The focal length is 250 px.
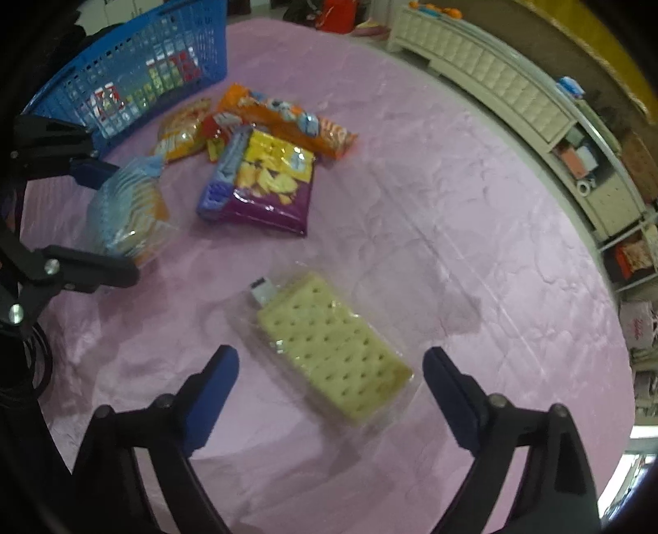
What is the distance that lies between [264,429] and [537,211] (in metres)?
0.289

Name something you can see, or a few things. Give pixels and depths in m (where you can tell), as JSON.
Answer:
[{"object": "blue basket", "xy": [136, 78]}, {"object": "pink desk", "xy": [452, 206], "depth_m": 0.167}]

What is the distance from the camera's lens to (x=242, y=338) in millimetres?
128

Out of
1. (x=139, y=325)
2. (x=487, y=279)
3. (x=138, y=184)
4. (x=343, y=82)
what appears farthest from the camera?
(x=343, y=82)

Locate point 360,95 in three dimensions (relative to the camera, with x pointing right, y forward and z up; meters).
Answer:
(0.030, 0.202, 0.184)

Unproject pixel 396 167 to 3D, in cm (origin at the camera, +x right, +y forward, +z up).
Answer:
(5.0, 17.3, 8.5)

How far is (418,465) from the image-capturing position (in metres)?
0.112

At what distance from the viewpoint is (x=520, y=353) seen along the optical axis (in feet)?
0.450

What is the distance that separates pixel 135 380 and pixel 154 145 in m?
0.200

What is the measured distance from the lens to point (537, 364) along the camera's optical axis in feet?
0.442

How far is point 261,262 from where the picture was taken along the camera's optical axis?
142 mm

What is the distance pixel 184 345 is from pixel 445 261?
0.169 m

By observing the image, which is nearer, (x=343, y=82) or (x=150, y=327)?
(x=150, y=327)

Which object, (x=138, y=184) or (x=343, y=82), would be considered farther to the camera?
(x=343, y=82)

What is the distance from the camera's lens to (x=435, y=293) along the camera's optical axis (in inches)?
5.74

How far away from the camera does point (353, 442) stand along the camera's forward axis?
116 mm

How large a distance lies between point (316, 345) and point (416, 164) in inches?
6.14

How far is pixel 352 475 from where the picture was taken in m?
0.109
